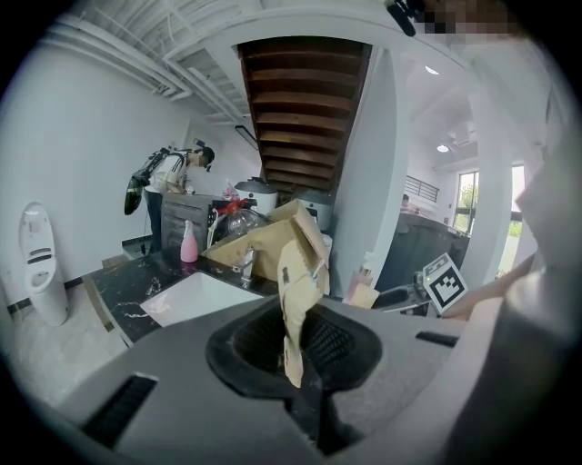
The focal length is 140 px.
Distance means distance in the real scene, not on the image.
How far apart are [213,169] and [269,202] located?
7.222 ft

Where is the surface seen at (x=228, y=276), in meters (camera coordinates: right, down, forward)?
(-0.279, 0.212, 0.570)

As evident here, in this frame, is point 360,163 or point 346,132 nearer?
point 360,163

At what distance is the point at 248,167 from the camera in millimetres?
3814

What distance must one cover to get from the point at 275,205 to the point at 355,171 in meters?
1.09

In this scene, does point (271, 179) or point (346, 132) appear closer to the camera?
point (346, 132)

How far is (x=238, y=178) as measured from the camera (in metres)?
3.70

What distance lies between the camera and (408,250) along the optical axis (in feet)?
2.45

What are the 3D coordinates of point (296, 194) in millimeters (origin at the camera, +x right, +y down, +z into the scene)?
(76, -427, 1635)

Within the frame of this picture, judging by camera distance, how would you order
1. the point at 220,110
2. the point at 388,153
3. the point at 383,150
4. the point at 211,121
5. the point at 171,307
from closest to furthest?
the point at 171,307
the point at 388,153
the point at 383,150
the point at 220,110
the point at 211,121

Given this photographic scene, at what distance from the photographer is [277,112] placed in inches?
60.24

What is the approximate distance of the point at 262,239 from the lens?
57.3 centimetres

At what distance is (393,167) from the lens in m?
0.64

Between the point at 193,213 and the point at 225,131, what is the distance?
3.10m

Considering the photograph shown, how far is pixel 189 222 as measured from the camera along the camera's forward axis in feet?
1.78

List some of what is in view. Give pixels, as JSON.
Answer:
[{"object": "flat brown paper toothbrush pack", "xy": [296, 295]}]

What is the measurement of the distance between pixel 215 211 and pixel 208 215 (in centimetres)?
5.4

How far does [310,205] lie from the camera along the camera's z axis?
5.068 ft
